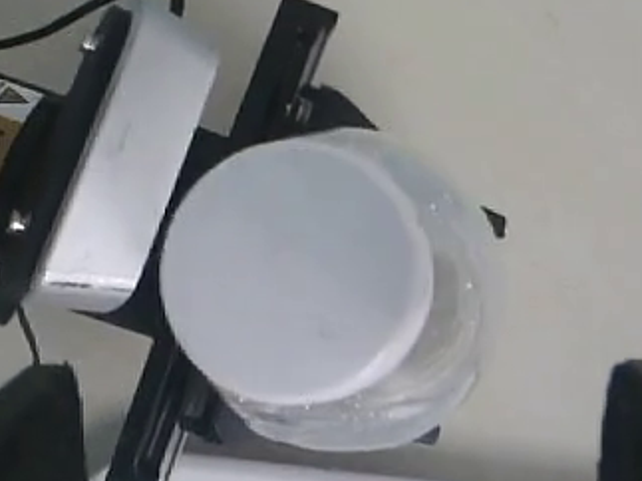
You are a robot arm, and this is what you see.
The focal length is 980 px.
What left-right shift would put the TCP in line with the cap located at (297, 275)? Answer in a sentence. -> I need to move sideways to line up with the cap located at (297, 275), and the move is 0.7 cm left.
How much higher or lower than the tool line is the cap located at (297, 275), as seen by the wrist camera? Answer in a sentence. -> Measured in the wrist cam image, the cap located at (297, 275)'s vertical distance from the end effector's aim line is 0.9 cm up.
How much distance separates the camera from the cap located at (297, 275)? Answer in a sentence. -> The distance between the camera and the cap located at (297, 275) comes out to 14.0 cm.
